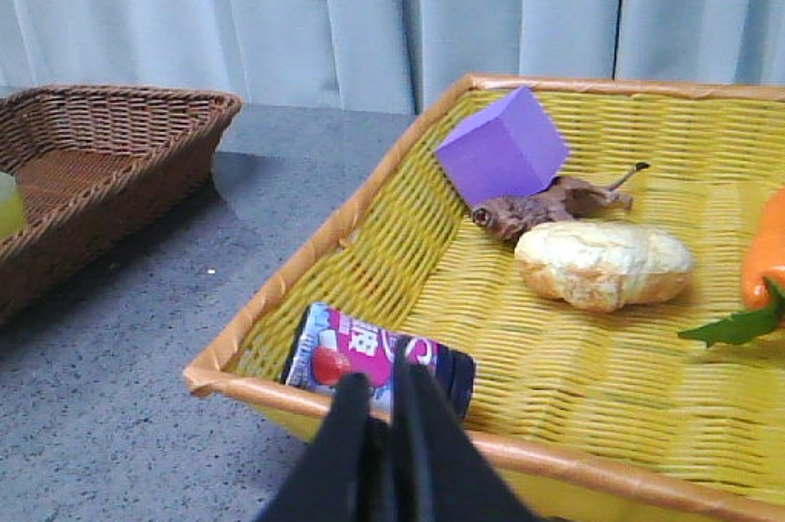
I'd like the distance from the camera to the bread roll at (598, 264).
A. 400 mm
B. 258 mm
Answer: A
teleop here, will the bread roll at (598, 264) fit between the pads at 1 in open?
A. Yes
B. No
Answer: B
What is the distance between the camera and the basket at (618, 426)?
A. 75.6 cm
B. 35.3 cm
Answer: B
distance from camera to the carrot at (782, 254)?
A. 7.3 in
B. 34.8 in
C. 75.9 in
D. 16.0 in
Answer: D
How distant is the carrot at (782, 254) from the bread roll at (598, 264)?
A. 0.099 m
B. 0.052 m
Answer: A
